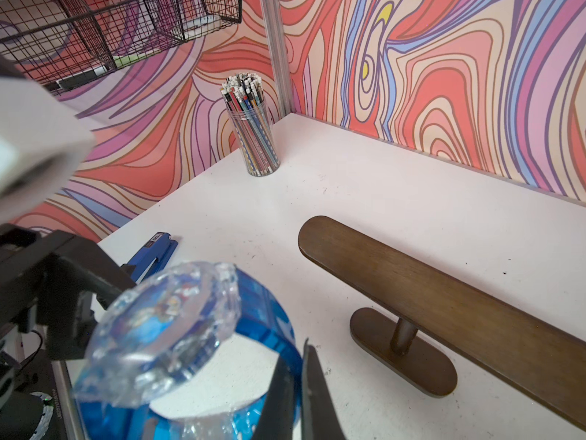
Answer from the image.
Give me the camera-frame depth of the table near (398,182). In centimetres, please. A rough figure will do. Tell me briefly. Its depth is about 50 cm.
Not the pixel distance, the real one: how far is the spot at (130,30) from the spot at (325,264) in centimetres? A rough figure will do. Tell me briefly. I'd say 55 cm.
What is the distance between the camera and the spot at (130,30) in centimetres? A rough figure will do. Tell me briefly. The depth is 47 cm.
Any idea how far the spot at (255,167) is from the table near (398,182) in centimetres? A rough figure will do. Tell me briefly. I get 32 cm.
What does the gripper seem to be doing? It seems to be handling a clear and blue ring-shaped item above a white table.
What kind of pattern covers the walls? Colourful swirling, wavy psychedelic lines
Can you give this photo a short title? Robot gripper at a white desk
